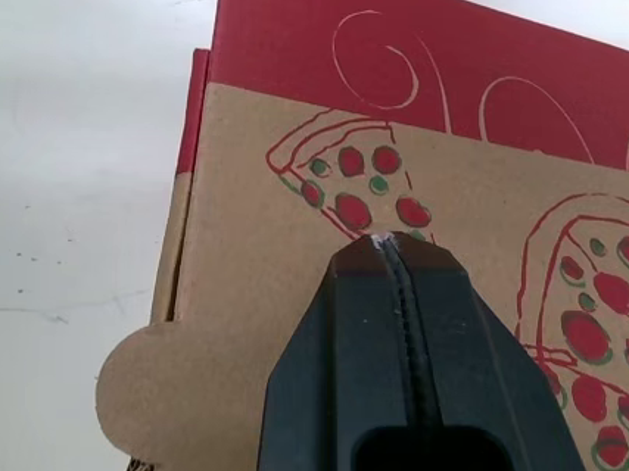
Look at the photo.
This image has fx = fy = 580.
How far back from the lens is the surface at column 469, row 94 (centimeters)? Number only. 13.2
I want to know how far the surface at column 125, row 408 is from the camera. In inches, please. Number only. 3.3
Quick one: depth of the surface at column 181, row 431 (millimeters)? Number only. 84
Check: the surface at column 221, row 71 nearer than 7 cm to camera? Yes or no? no
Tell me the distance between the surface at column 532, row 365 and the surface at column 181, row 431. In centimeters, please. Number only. 4.9
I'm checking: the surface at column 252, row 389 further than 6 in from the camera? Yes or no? no
